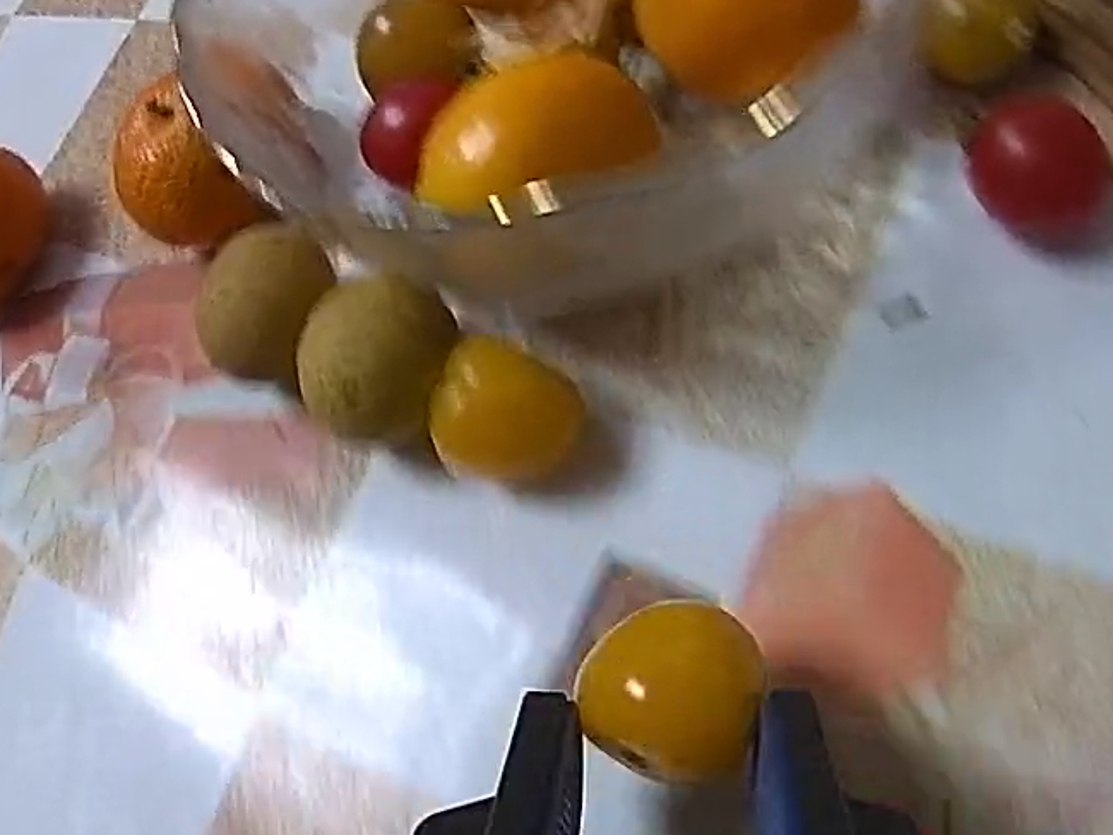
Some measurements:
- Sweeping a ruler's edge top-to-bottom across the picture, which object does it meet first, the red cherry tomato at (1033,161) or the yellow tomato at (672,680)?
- the red cherry tomato
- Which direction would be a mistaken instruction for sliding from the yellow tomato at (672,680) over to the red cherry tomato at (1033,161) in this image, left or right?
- left
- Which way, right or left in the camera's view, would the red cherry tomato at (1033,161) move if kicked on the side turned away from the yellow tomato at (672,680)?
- left
